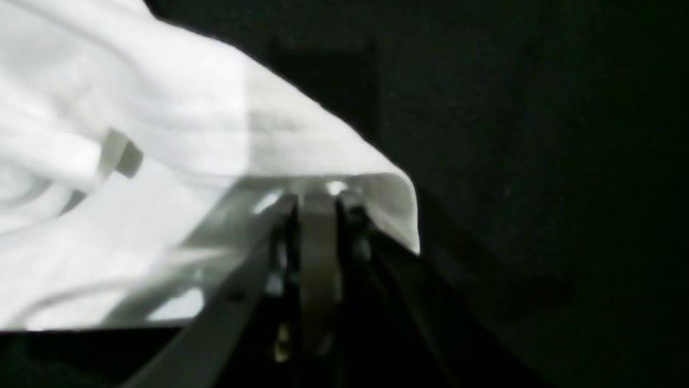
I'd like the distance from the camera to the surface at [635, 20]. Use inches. around 7.4 inches
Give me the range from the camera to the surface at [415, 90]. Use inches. around 6.4 inches
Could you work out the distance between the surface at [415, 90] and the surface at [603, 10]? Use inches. around 3.3 inches
